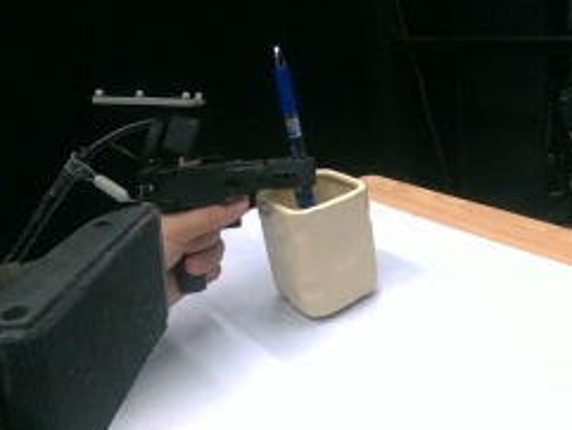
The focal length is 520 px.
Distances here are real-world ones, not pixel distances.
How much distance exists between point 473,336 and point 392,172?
1143mm

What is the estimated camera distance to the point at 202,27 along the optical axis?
1.096 m

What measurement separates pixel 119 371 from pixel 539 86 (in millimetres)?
1590

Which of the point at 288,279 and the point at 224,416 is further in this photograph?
the point at 288,279

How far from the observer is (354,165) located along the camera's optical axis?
147.6cm

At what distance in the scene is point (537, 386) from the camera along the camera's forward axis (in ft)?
1.124

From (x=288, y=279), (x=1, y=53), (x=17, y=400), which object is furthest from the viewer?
(x=1, y=53)

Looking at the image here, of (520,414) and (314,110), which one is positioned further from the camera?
(314,110)

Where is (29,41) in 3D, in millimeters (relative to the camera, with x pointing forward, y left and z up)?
(913, 439, 299)

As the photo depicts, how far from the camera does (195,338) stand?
46.9 centimetres

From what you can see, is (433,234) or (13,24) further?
(13,24)

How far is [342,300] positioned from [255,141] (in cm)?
83.3

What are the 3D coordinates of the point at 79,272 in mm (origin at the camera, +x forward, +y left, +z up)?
(76, 29, -8)

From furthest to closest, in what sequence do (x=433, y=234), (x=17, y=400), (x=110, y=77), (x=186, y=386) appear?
(x=110, y=77), (x=433, y=234), (x=186, y=386), (x=17, y=400)

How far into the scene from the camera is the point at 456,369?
37.2 cm

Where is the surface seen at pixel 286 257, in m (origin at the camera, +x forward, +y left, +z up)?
(0.442, -0.001, -0.036)

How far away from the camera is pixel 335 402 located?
1.205ft

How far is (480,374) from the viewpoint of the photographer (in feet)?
1.193

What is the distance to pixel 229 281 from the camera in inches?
21.56

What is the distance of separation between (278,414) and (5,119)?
0.789m

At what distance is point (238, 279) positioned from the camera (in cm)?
55.1

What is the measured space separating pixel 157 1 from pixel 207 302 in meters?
0.742

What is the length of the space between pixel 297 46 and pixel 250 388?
1.026 metres
